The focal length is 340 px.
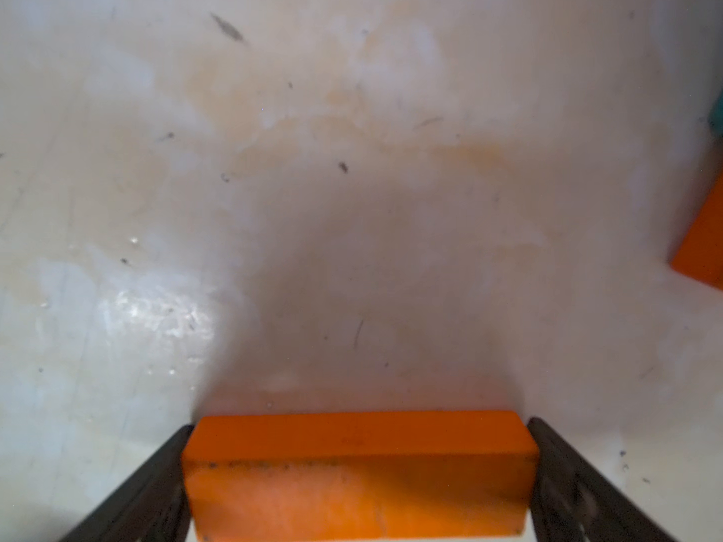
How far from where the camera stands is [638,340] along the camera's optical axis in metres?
0.096

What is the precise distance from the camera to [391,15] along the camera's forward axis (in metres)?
0.068

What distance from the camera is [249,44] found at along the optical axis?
0.068m

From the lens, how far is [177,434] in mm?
91

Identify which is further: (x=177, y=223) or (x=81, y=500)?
(x=81, y=500)

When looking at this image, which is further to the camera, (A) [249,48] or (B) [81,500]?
(B) [81,500]

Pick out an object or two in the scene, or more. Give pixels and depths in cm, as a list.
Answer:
- orange block [355,475]: 8.4 cm

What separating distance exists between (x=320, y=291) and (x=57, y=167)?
65 mm

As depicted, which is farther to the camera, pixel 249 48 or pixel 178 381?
pixel 178 381

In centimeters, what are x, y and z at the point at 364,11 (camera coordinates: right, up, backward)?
(0.1, 5.0, -6.8)

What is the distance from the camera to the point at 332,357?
92 mm

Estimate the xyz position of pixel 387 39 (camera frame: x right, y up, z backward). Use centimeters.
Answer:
(0.5, 4.5, -6.9)

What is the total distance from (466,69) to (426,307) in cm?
5.2

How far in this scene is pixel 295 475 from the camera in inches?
3.26

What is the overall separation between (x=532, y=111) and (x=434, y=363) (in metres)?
0.063

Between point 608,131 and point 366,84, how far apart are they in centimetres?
5.7

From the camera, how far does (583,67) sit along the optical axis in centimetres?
7.4

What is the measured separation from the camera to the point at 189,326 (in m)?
0.086
